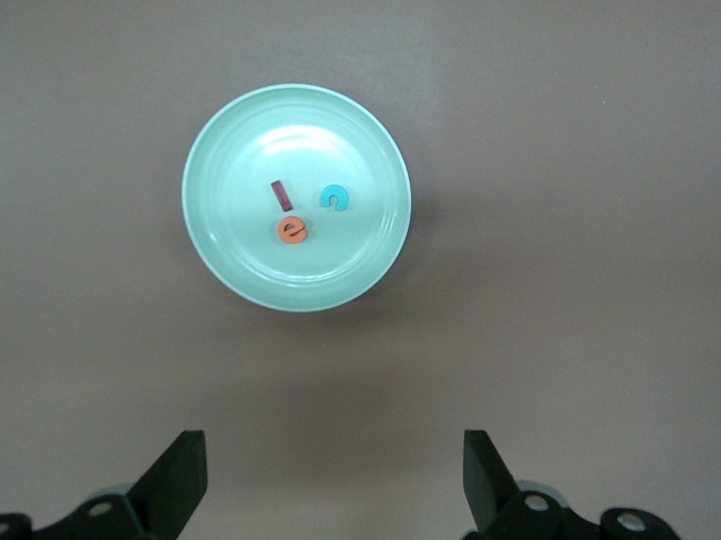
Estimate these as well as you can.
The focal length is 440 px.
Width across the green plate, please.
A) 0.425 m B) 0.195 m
B
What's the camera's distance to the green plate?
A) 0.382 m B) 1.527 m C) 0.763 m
A
